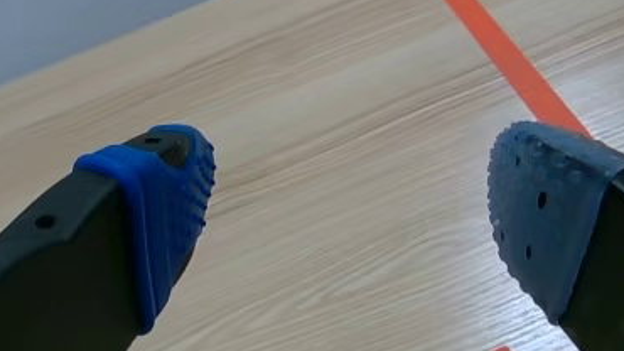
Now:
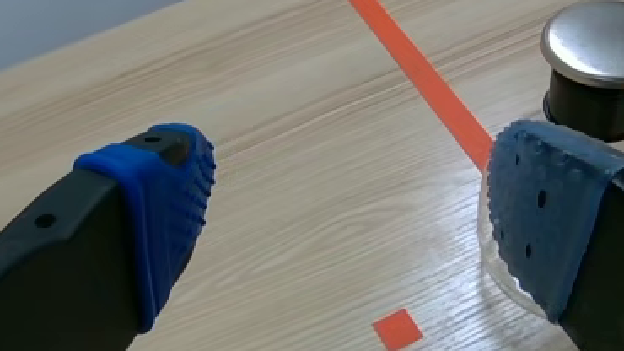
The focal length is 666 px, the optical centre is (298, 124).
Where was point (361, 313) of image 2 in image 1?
[458, 348]
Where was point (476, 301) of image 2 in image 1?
hidden
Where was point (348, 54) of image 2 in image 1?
[432, 46]
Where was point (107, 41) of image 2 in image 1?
[171, 28]
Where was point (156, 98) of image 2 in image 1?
[224, 93]
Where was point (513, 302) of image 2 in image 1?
out of view
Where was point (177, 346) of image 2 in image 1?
out of view
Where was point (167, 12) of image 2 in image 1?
out of view
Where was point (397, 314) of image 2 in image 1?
out of view
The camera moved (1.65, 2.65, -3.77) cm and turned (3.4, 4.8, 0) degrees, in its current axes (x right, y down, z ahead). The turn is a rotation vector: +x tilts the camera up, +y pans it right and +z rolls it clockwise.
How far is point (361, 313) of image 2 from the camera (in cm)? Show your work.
In image 1: (458, 348)
Lens distortion: small
Corrected for the turn = (458, 348) rotated by (-3.4, -4.8, 0) degrees = (403, 389)
Parallax in y = 389 - 313 = 76 px
Pixels from centre = 389 - 124 = 265 px
Depth = (focal length * move down - pixels from centre * move ahead) / parallax = (666 * 2.65 - 265 * (-3.77)) / 76 = (1764.9 - (-999.05)) / 76 = 2763.95 / 76 = 36.4 cm
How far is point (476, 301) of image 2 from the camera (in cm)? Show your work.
In image 1: hidden, so can't triangulate
Estimated depth ≈ 35.1 cm
